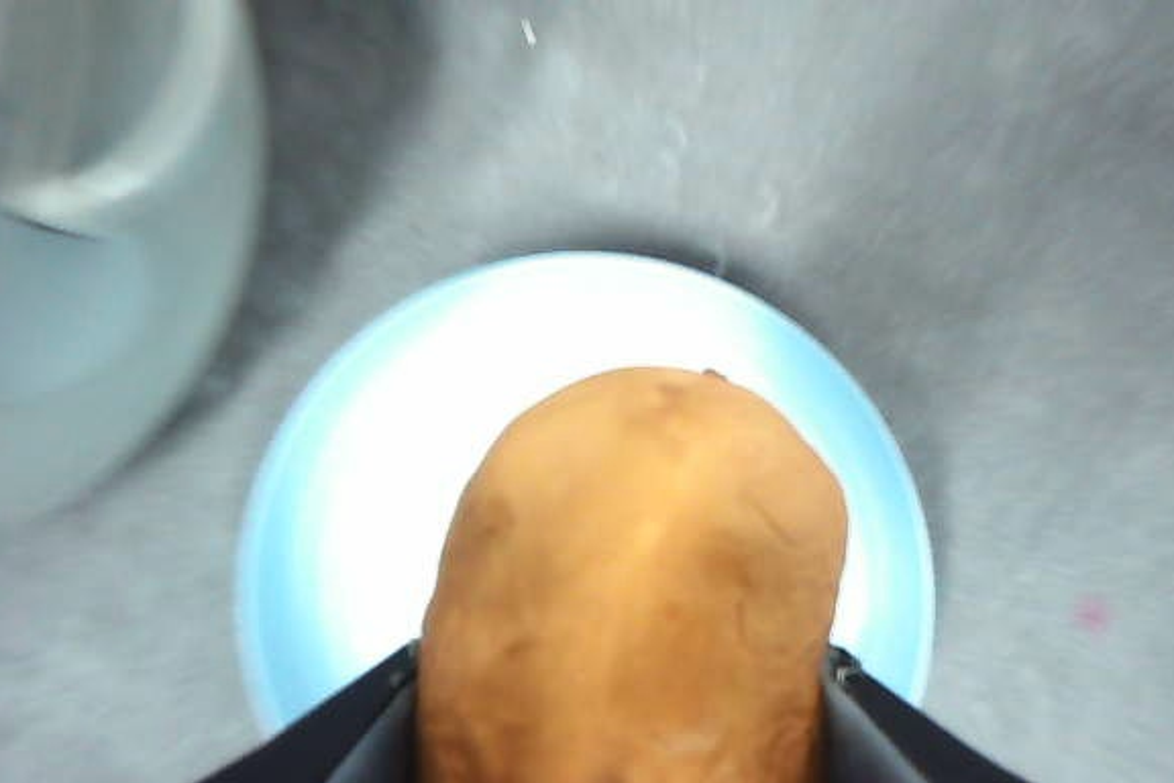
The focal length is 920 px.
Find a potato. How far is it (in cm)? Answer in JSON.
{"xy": [630, 612], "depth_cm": 9.8}
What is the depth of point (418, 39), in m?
0.283
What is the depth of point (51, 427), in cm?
22.6
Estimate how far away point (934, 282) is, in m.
0.281
